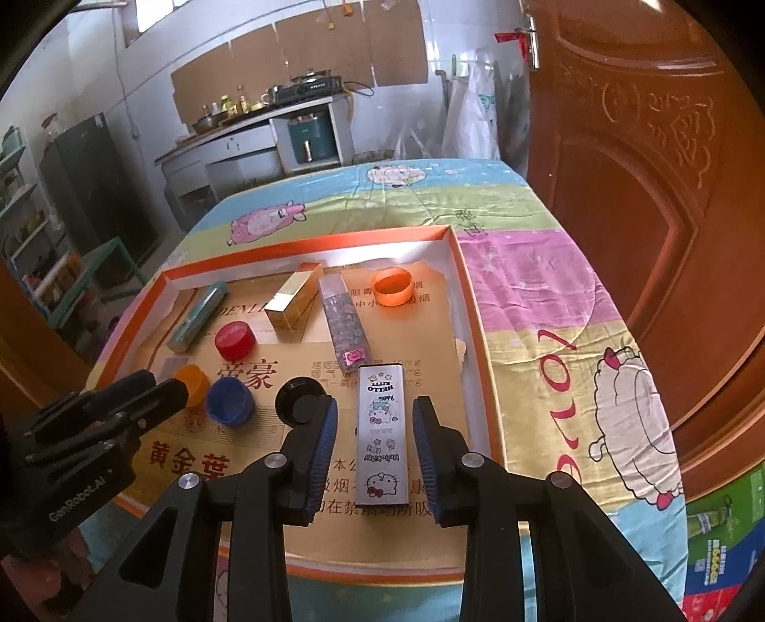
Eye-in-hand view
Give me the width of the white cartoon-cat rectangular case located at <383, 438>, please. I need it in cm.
~2.4 cm

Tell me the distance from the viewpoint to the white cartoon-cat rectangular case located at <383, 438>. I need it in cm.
~13.7 cm

